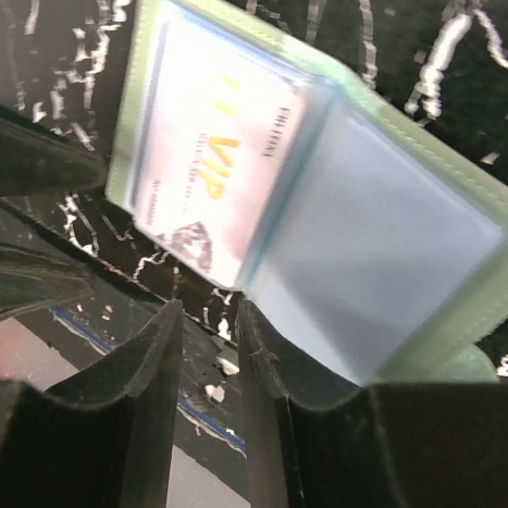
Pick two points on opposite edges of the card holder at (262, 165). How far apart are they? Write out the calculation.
Physical span ≈ 15.7 cm
Opposite edges: (129, 66), (491, 329)
Span in the image = sqrt((491 - 129)^2 + (329 - 66)^2) = 447 px
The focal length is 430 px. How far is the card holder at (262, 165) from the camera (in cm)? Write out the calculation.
Distance = focal length * physical span / span in the image = 430 * 15.7 / 447 = 15.1 cm
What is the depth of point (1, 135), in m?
0.142
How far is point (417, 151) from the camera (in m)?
0.112
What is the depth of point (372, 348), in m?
0.136
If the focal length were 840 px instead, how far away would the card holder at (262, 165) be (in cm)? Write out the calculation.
Distance = focal length * physical span / span in the image = 840 * 15.7 / 447 = 29.5 cm
